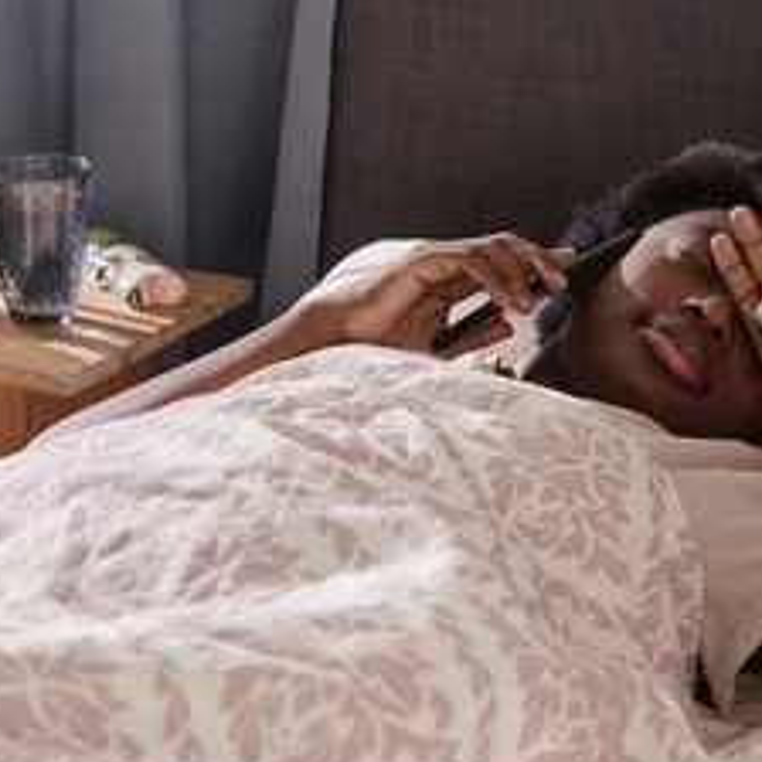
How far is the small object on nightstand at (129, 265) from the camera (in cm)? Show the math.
Opposite edges: (86, 246), (183, 304)
Physical span: about 10.5 cm
Span in pixels = sqrt((183 - 86)^2 + (304 - 246)^2) = 113 px
Focal length: about 2850 px
Distance from the camera = focal length * physical span / span in pixels = 2850 * 10.5 / 113 = 264.8 cm
